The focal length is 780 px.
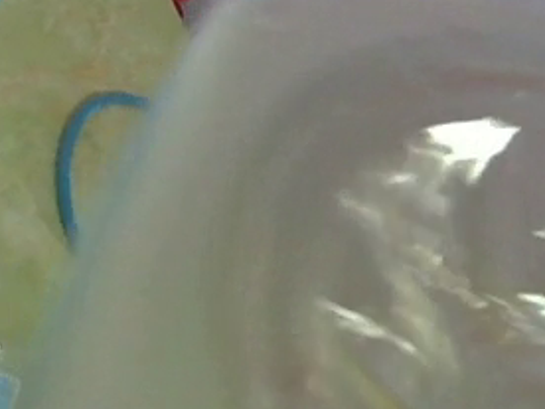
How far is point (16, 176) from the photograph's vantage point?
49.3 cm

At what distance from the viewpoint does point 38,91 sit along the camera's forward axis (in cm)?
53.9

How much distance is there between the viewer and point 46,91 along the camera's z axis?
54.5 cm

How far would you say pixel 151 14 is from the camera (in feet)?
2.270
